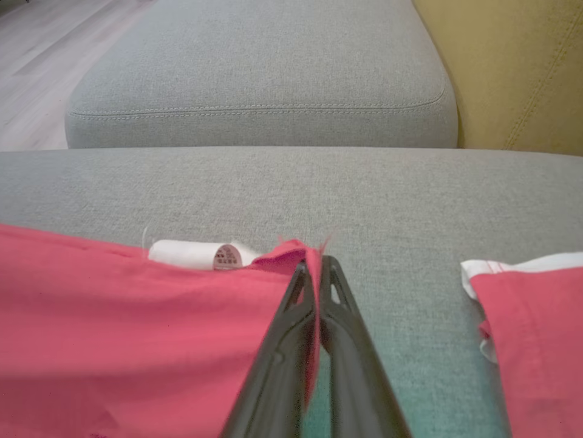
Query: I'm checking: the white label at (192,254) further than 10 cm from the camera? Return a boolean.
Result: True
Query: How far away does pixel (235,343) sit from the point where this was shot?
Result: About 13.0 cm.
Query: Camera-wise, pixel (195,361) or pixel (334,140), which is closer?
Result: Pixel (195,361).
